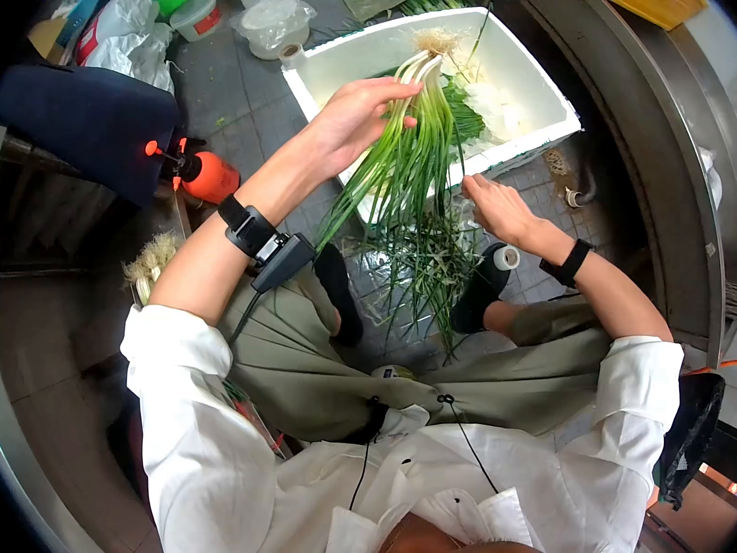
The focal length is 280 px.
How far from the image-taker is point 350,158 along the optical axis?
0.257 meters

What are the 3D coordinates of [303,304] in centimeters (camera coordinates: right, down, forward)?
(-9.6, 4.1, 40.4)

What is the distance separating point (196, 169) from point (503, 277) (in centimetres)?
90.5

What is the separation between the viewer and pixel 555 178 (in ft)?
2.610

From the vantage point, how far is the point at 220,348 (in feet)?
0.811

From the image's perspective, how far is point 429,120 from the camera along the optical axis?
29.8 cm

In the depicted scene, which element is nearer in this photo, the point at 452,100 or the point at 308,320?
the point at 308,320

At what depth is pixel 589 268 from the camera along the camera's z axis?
0.268 metres

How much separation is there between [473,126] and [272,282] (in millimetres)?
696

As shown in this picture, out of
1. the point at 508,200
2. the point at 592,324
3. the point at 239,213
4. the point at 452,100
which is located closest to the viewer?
the point at 239,213

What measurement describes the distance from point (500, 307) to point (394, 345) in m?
0.345

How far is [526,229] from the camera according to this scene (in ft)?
1.131

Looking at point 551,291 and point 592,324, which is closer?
point 592,324

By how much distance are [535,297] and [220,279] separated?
2.940ft

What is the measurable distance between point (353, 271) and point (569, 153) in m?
0.909

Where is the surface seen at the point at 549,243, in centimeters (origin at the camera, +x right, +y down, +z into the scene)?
(23.7, -4.4, 31.5)

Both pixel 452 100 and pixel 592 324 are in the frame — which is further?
pixel 452 100

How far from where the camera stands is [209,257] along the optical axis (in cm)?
21.6

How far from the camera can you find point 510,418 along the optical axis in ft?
1.253

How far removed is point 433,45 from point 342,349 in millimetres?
769

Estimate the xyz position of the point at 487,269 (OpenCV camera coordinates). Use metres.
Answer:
(0.337, -0.019, 0.749)

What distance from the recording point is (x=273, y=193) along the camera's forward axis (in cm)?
23.0

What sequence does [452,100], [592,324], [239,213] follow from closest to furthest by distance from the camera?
[239,213], [592,324], [452,100]
